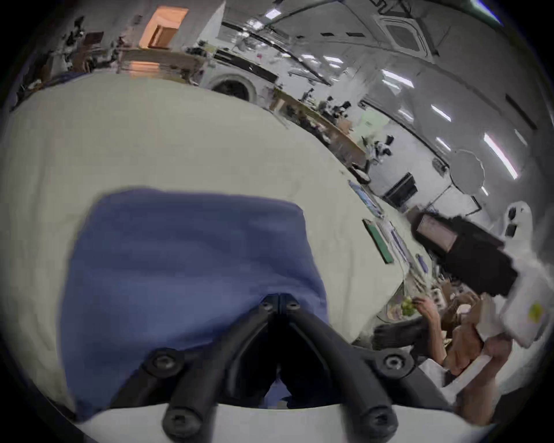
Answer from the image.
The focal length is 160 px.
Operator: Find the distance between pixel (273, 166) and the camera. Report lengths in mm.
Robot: 363 mm.
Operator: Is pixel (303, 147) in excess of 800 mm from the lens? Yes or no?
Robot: No.
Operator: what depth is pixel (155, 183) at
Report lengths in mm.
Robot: 162 mm.
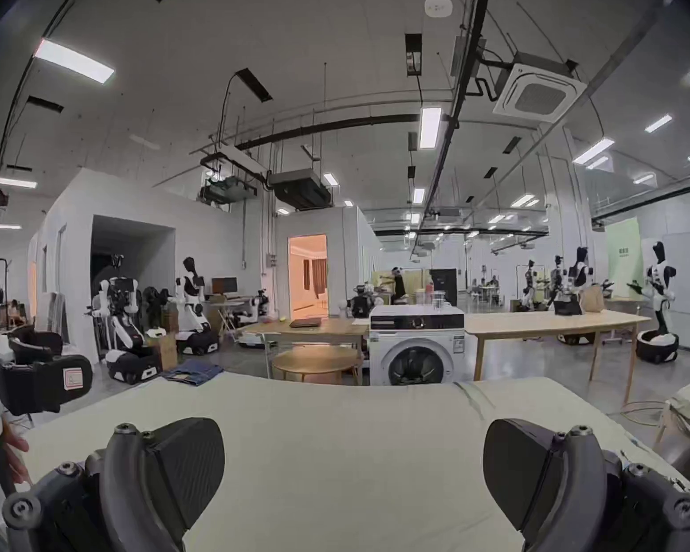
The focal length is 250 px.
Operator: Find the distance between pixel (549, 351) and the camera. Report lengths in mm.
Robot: 2821 mm.
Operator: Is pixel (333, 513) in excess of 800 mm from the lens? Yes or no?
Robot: No.
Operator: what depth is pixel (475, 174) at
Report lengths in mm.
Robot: 7983 mm.
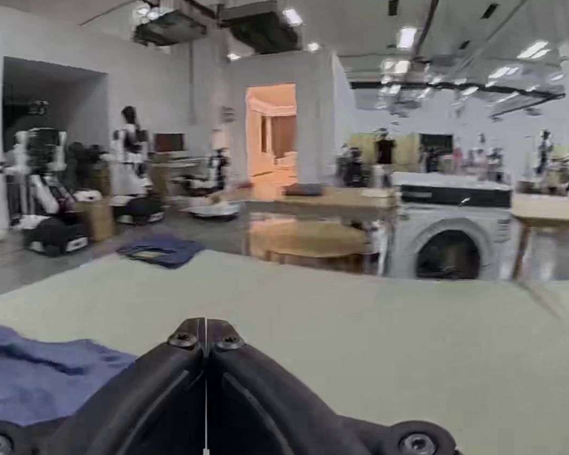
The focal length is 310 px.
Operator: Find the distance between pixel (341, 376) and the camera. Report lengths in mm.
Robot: 554 mm.
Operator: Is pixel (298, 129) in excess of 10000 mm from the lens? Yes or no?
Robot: No.
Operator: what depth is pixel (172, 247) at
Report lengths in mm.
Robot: 1090 mm.
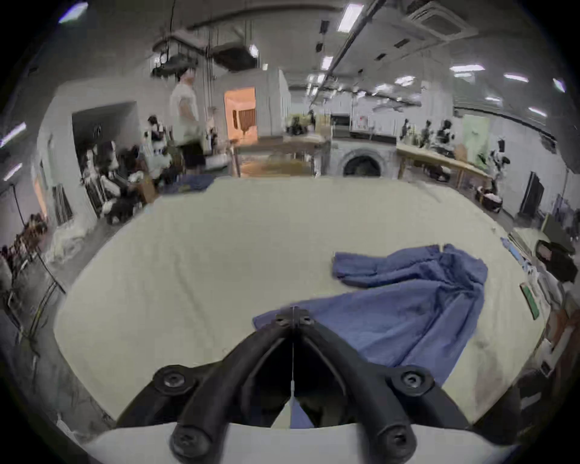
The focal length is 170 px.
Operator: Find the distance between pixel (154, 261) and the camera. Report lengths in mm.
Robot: 370 mm.
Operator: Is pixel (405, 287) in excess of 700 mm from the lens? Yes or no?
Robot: No.
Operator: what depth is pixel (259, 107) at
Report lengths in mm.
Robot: 4761 mm.
